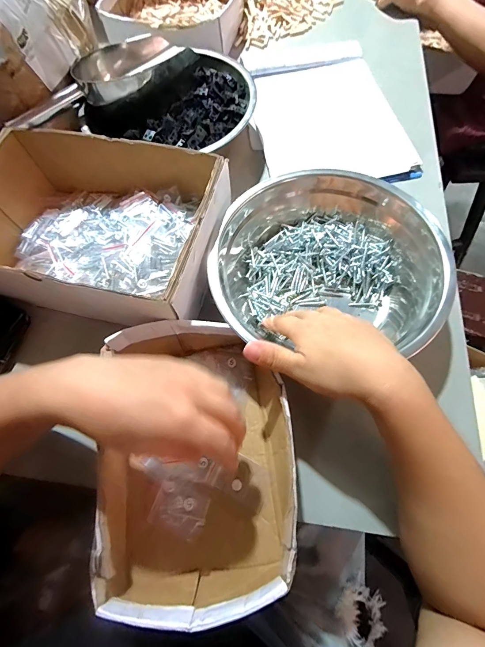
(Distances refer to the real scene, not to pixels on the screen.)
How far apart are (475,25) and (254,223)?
1.910ft

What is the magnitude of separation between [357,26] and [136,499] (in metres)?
0.861

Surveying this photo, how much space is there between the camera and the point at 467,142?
2.566 ft

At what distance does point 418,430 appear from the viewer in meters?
0.226

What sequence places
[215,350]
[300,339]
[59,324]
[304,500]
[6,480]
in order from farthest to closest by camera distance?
[6,480] > [59,324] > [215,350] > [304,500] > [300,339]

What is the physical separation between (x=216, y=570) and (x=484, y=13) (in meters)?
0.914

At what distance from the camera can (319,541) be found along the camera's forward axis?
46.4 cm

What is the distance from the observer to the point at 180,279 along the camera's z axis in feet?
0.984

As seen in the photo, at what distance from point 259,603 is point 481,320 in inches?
27.39

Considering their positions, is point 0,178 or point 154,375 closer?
point 154,375

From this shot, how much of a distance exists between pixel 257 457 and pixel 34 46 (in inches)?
21.56

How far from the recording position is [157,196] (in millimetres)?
414

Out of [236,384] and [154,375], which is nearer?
[154,375]

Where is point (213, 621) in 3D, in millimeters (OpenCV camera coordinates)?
(-21, 214, 228)

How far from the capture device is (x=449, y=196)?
132.6 cm

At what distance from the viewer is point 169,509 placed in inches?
12.20

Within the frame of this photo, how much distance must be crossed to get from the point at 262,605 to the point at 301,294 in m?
0.299

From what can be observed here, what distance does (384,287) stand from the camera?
1.282 ft

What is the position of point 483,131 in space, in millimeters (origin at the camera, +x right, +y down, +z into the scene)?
(572, -456, 755)

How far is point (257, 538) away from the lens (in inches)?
11.67

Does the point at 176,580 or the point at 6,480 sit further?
the point at 6,480

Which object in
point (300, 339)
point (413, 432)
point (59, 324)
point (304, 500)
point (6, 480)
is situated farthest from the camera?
point (6, 480)

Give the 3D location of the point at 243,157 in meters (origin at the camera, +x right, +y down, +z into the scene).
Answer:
(0.001, -0.260, 0.498)
